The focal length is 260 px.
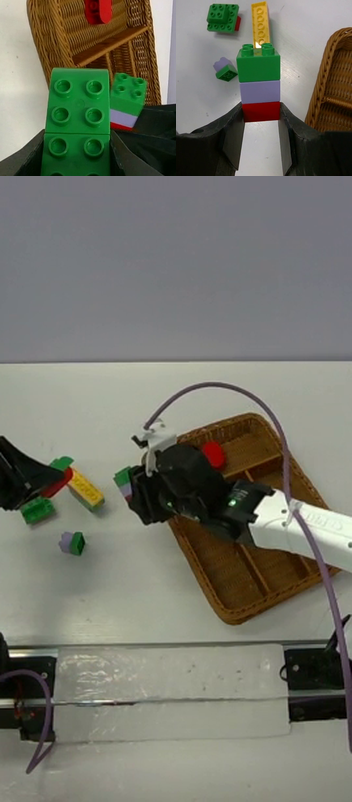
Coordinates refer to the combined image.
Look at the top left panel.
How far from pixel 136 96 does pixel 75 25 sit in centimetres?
25.8

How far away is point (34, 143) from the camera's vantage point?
11.7cm

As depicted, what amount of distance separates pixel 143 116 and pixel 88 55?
0.182m

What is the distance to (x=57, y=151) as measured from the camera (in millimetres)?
119

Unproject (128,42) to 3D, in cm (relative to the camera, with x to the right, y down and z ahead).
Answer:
(7.9, -8.9, 50.9)

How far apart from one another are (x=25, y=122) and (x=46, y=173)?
0.285 m

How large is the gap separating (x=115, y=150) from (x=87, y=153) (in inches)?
0.55

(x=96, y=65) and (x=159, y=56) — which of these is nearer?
(x=96, y=65)

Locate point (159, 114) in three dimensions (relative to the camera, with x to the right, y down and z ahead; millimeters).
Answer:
(77, 29, 278)

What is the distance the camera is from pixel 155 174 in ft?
0.277

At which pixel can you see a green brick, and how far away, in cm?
[76, 107], 13.1 cm

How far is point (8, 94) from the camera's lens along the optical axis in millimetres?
363

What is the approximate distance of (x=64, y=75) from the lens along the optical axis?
0.458 feet

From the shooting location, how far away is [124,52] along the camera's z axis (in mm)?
524

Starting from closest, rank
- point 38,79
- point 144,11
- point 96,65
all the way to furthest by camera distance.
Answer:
point 38,79 < point 96,65 < point 144,11

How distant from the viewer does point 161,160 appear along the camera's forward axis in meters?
0.253

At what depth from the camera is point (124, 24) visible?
23.09 inches

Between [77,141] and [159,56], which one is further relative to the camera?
[159,56]
